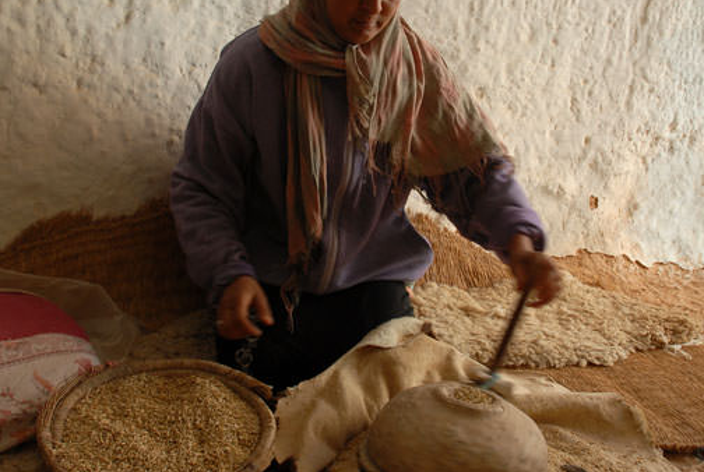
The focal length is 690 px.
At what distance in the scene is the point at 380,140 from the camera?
1.64 m

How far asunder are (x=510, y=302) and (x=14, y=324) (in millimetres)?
1608

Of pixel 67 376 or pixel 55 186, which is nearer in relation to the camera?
pixel 67 376

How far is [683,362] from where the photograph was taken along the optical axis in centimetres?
215

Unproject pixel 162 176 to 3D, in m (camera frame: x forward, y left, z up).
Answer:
(1.89, 0.52, 0.16)

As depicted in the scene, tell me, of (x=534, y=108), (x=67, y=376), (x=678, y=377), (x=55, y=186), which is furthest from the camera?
(x=534, y=108)

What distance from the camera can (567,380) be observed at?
193cm

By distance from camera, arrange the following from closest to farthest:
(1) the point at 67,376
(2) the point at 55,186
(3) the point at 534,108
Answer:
(1) the point at 67,376 → (2) the point at 55,186 → (3) the point at 534,108

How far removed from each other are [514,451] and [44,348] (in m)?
0.96

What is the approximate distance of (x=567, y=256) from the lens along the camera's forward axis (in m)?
2.96

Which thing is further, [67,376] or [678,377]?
[678,377]

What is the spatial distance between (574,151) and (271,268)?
5.79ft

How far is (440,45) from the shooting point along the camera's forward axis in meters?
2.48

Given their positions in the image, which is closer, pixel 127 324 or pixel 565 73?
pixel 127 324

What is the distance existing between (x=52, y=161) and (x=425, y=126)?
92 centimetres

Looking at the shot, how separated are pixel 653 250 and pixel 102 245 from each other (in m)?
2.49

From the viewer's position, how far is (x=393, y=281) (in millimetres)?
1775

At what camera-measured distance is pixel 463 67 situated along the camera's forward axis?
2564 millimetres

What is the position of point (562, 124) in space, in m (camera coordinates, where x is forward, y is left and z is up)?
(2.89, -0.87, 0.46)

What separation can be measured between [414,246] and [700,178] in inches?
86.7

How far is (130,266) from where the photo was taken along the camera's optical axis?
1841 millimetres

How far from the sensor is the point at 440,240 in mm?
2548

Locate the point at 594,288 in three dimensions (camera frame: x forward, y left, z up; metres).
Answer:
(2.69, -0.93, -0.20)
